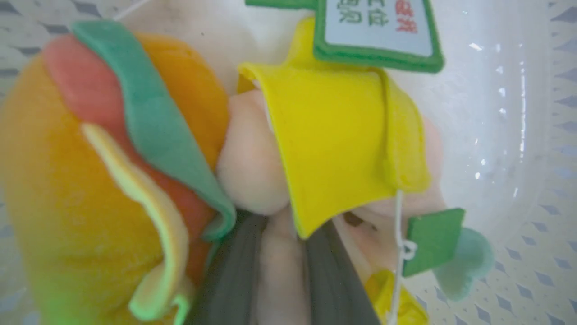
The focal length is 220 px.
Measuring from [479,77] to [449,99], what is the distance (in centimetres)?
1.5

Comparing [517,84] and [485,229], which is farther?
[485,229]

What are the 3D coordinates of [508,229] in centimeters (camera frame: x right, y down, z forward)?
(12.3, 4.0, 11.6)

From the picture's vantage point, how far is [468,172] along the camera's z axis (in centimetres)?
11.7

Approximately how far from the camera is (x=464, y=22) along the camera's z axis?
0.090 meters

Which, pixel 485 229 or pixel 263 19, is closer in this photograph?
pixel 263 19

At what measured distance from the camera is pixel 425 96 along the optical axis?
10.4cm

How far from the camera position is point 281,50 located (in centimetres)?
9.7

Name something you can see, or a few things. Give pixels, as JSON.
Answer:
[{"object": "pink limb", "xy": [279, 271]}]

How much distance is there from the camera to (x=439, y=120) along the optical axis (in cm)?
10.7

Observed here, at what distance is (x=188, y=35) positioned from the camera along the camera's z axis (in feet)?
0.306

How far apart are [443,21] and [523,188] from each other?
0.316ft

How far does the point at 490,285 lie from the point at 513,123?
8.6 centimetres

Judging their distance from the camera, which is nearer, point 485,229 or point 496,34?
point 496,34

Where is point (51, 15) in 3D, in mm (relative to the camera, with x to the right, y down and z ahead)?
(-89, -54, 77)

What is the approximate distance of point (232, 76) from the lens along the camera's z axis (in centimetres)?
10.0

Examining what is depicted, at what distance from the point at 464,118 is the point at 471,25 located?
0.042 metres

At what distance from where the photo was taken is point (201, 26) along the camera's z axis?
0.093 meters
